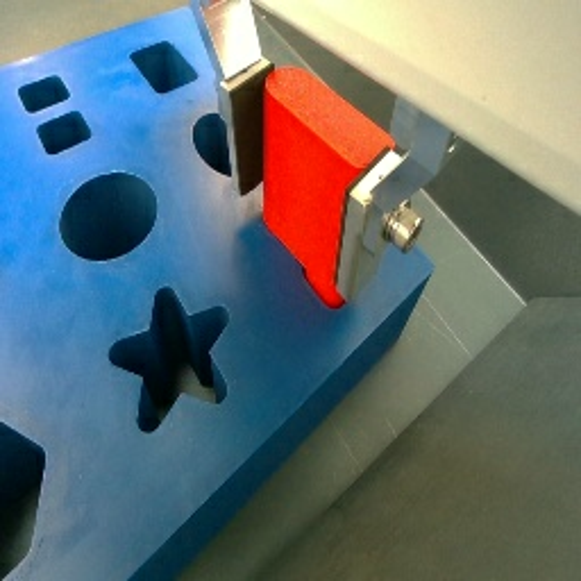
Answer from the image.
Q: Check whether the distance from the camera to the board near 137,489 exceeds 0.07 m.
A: Yes
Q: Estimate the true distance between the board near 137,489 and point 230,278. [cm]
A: 7 cm
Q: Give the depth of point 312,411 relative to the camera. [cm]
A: 15 cm
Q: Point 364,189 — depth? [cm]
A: 10 cm
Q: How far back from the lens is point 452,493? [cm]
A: 13 cm
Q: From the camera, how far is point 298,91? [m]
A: 0.13 m
